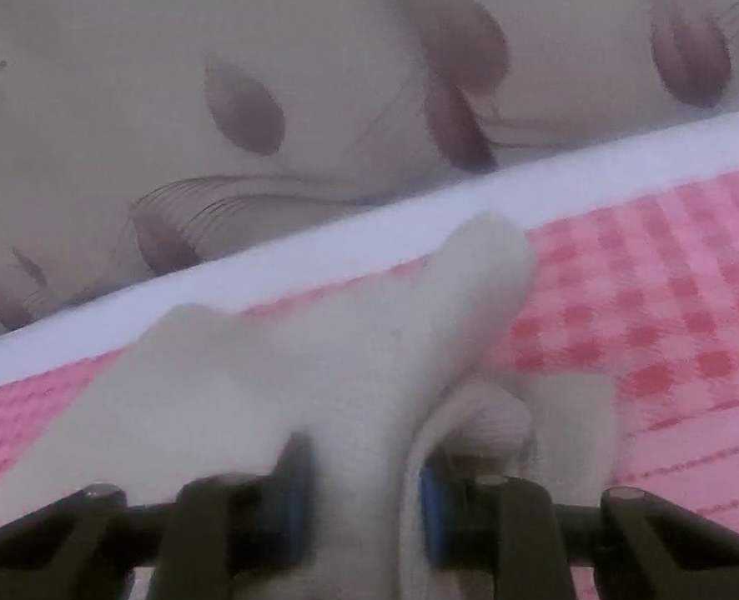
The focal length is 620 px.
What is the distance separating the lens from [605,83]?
0.353m

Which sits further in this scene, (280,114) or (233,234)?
(233,234)

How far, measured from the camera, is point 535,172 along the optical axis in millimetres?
382

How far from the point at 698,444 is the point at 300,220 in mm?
349

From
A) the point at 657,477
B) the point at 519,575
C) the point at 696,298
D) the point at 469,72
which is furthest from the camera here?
the point at 469,72

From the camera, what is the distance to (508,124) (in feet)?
1.233

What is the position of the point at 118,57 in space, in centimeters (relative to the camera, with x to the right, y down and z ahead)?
(-18.6, -18.0, 41.0)

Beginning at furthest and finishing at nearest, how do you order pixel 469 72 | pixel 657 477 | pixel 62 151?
pixel 62 151 > pixel 469 72 > pixel 657 477

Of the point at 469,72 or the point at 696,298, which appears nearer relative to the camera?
the point at 696,298

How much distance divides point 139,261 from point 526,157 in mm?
340

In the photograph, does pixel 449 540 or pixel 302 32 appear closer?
pixel 449 540

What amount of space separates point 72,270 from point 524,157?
405mm

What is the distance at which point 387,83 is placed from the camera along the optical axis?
395mm

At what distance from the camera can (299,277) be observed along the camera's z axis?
0.407m

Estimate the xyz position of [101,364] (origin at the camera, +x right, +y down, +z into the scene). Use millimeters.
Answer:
(-207, 50, 449)

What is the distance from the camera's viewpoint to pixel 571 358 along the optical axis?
0.820 feet

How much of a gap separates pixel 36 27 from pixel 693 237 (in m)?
0.470

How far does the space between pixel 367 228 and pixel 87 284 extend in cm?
29.1

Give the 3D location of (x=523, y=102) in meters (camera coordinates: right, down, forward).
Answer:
(0.094, -0.121, 0.360)

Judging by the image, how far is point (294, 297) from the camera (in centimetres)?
39.2

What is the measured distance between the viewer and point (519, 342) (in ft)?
0.893

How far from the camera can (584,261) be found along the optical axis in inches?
11.77

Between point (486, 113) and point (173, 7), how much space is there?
0.225 meters
